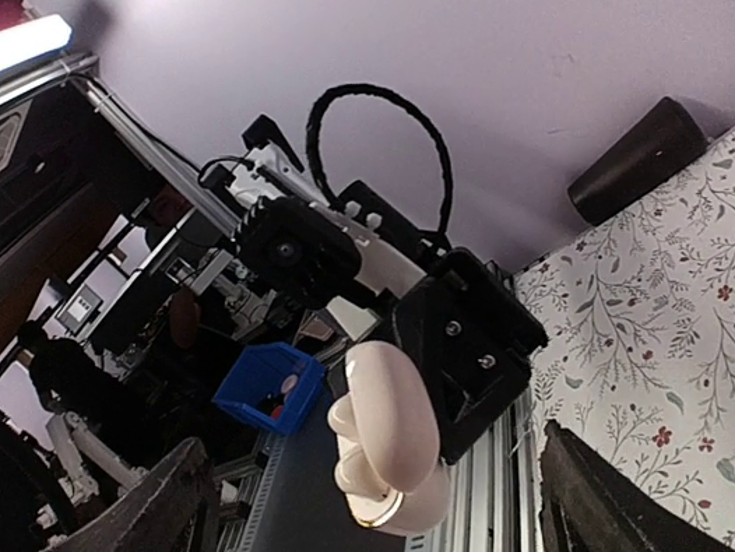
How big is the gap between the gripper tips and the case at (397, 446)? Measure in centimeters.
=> ~1.8 centimeters
